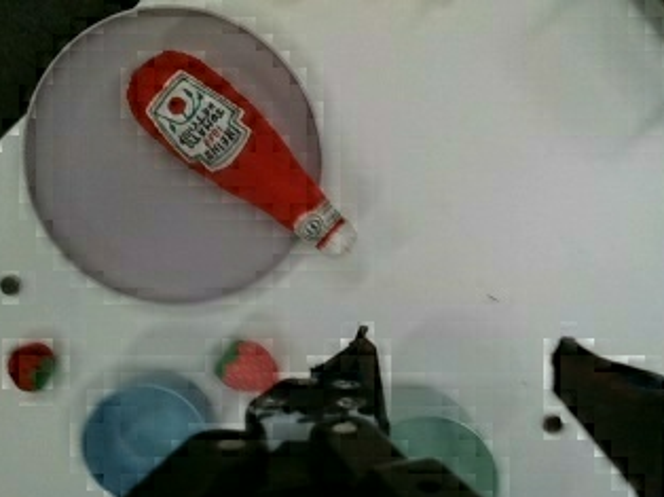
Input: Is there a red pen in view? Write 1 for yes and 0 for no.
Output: 0
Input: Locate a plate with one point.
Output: 106,231
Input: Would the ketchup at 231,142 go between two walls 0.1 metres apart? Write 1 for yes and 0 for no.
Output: 1
